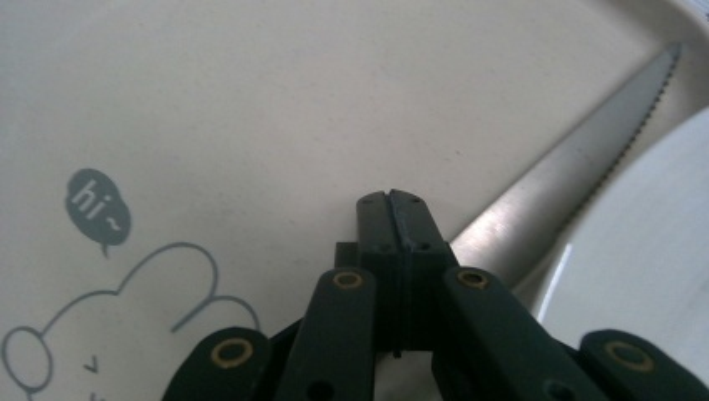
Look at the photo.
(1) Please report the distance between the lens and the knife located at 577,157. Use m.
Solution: ~0.111 metres
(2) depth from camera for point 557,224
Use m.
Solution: ~0.108 metres
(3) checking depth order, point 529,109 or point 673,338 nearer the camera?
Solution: point 673,338
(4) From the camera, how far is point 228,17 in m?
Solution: ~0.132 metres
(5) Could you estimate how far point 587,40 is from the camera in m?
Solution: ~0.120 metres
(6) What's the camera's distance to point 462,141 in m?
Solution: ~0.116 metres
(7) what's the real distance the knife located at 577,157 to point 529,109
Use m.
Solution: ~0.021 metres
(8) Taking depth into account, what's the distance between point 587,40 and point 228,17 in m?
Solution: ~0.125 metres
